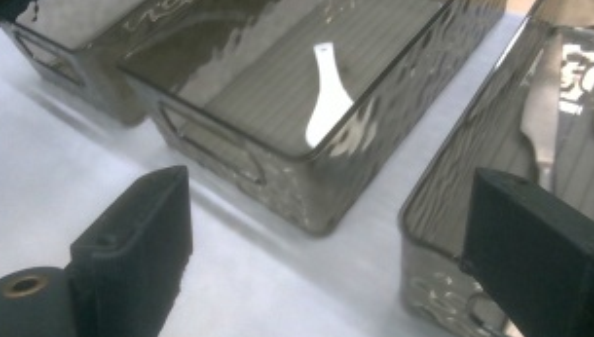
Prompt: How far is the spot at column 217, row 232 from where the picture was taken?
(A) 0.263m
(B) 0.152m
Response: (A)

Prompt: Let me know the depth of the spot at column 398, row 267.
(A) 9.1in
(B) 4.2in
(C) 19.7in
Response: (A)

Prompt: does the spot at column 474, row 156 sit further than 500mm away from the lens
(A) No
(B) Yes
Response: (A)

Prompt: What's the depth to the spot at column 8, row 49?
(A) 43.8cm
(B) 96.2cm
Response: (A)

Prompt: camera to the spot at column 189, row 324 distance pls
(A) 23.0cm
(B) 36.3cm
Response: (A)

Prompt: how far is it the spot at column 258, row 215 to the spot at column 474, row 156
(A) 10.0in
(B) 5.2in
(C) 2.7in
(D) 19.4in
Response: (B)

